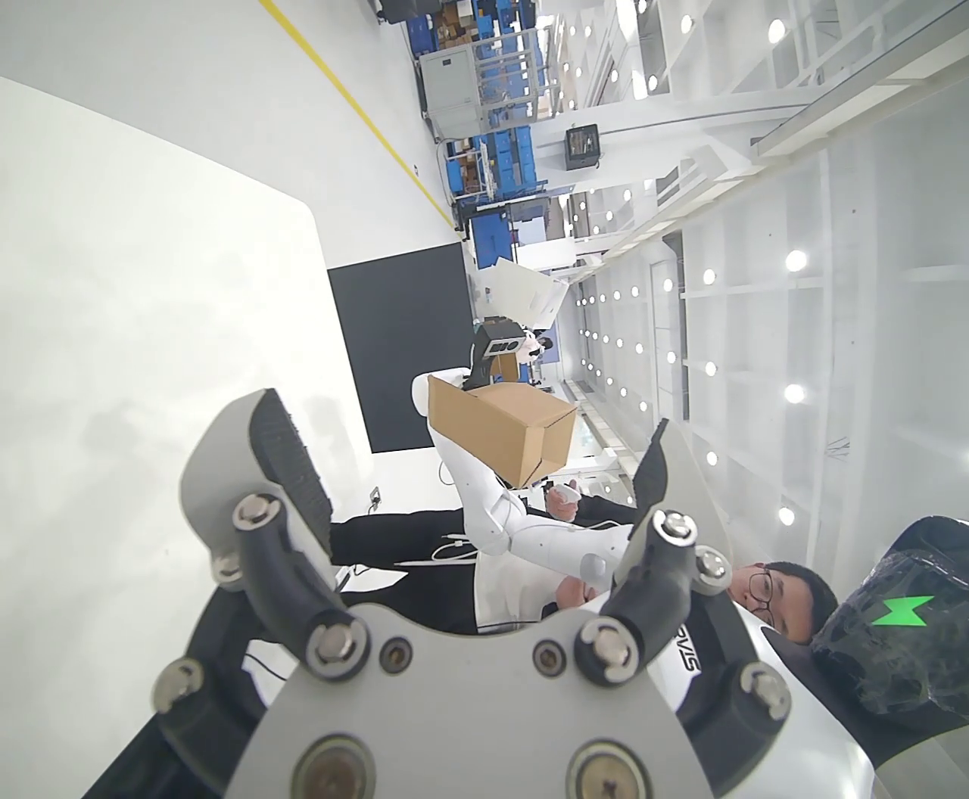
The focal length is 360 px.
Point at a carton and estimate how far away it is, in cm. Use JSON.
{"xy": [492, 428], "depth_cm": 40.0}
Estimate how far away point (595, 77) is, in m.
5.469
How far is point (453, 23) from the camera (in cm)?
492.0
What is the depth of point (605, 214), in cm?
709.0
